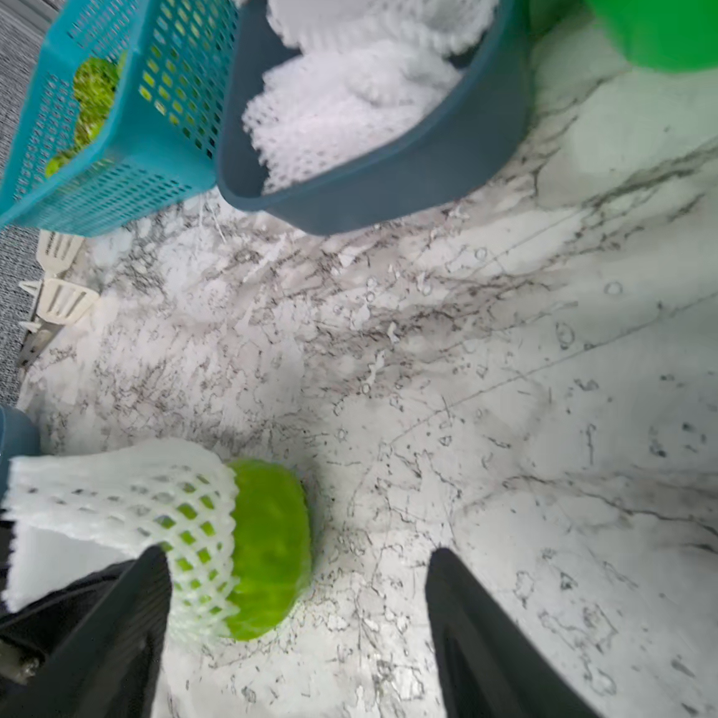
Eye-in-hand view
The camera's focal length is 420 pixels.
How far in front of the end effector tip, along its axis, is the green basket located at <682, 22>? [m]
0.099m
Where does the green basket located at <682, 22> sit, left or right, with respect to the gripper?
right
